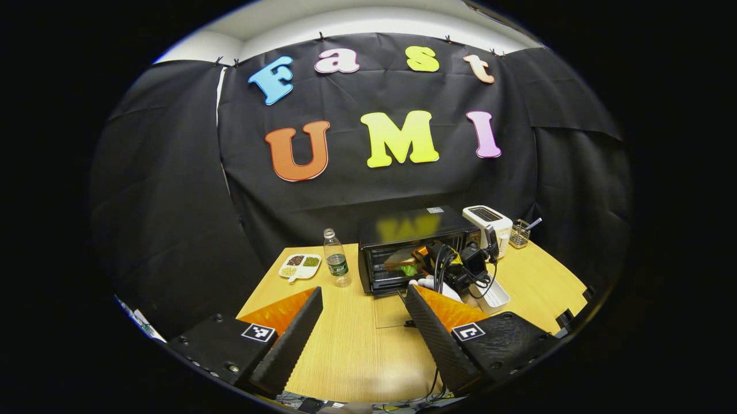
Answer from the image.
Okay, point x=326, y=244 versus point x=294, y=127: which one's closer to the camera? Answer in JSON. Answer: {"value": "point x=326, y=244"}
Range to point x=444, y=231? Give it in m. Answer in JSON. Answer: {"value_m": 0.437}
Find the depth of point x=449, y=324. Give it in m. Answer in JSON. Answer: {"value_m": 0.079}
